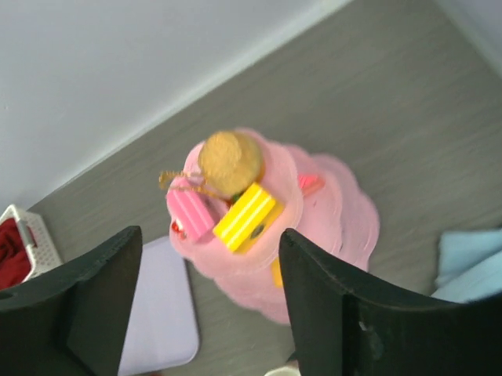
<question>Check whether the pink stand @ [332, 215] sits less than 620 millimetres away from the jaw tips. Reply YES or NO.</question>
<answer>YES.</answer>
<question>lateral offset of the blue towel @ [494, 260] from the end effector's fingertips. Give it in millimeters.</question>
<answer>302 millimetres right.</answer>
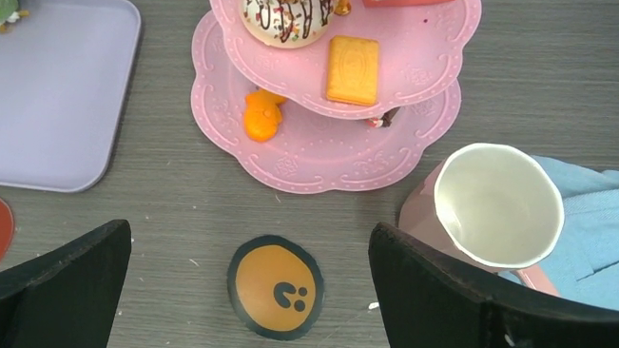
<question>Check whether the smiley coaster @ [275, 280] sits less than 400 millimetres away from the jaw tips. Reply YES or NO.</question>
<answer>YES.</answer>
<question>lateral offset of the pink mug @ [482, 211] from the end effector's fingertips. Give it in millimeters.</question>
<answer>189 millimetres right.</answer>
